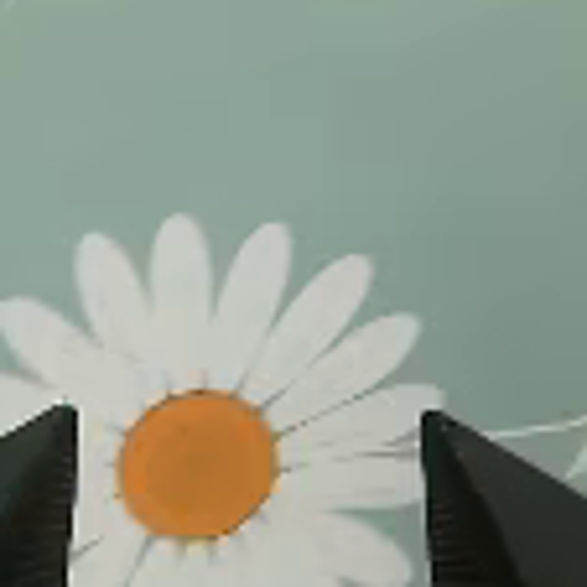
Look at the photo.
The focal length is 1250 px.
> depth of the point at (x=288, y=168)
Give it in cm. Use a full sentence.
Measured from the camera, the point at (x=288, y=168) is 28.2 cm away.
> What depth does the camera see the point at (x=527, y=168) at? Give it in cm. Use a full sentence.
The point at (x=527, y=168) is at a depth of 29.3 cm.
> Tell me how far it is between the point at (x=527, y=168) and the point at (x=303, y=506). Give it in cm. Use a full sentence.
Taking depth into account, the point at (x=527, y=168) and the point at (x=303, y=506) are 9.7 cm apart.
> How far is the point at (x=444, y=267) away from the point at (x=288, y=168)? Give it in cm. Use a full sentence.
A straight line from the point at (x=444, y=267) to the point at (x=288, y=168) would be 4.5 cm long.
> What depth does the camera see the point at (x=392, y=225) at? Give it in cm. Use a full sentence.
The point at (x=392, y=225) appears at a camera distance of 29.0 cm.
